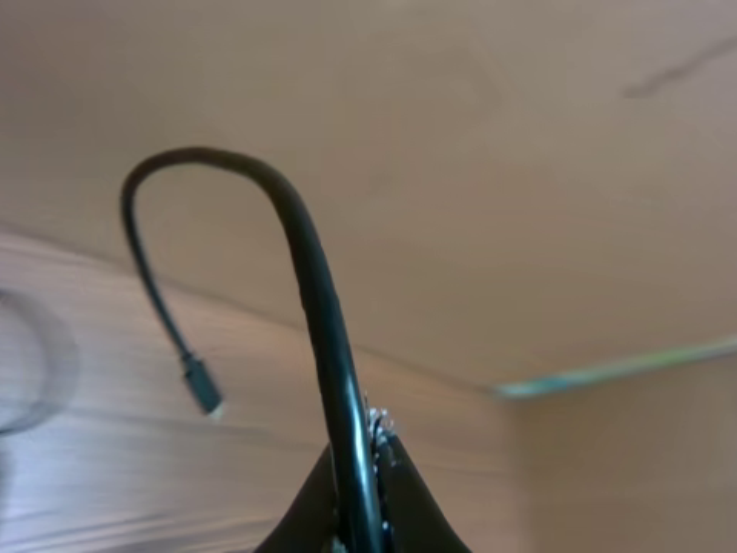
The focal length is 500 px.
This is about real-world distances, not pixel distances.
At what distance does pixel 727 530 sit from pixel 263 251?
0.86 meters

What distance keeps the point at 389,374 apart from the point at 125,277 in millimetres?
464

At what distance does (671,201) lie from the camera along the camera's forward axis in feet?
1.69

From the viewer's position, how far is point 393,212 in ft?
1.69

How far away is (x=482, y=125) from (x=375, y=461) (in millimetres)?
384

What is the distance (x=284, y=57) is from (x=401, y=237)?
9.86 inches

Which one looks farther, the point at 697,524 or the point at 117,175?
the point at 697,524

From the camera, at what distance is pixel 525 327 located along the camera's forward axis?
0.79 meters

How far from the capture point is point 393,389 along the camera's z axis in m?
0.86

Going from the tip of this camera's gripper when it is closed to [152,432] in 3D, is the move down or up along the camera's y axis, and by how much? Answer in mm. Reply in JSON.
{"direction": "down", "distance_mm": 134}

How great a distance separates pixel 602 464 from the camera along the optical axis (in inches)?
37.30

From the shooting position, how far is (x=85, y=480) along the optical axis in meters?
0.47

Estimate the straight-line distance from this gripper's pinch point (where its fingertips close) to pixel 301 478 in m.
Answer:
0.61

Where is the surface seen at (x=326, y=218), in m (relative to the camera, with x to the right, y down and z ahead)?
(-0.044, -0.060, 0.521)

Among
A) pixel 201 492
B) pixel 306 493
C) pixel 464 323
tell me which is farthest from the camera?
pixel 464 323

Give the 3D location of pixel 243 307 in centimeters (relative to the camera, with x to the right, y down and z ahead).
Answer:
(-17.1, 4.3, 68.4)

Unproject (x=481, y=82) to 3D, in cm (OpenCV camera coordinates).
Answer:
(8.5, -14.7, 37.6)

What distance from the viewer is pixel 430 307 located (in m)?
0.71

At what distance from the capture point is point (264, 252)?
56.9 cm

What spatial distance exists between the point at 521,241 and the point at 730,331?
1.727 ft

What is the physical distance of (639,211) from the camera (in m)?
0.53

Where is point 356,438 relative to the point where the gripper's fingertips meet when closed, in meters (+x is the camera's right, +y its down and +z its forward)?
(-0.001, -0.010, -0.021)

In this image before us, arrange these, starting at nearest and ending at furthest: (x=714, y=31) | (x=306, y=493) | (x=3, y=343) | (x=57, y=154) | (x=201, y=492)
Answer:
(x=306, y=493) < (x=714, y=31) < (x=57, y=154) < (x=3, y=343) < (x=201, y=492)

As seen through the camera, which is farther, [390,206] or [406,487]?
[390,206]

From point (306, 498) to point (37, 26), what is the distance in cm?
38.4

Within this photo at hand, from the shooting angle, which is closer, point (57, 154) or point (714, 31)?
point (714, 31)

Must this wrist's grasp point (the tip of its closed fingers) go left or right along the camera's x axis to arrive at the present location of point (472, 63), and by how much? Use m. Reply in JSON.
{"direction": "right", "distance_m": 0.076}
